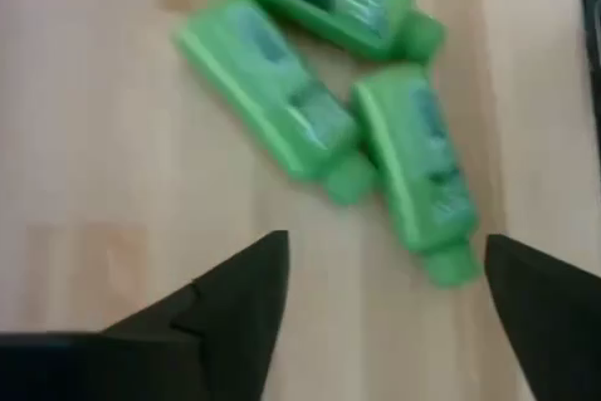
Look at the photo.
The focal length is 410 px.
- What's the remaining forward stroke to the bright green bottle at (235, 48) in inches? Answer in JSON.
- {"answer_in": 2.8}
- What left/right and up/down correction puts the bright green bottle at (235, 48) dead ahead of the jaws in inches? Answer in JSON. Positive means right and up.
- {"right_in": -2.2, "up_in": 1.9}
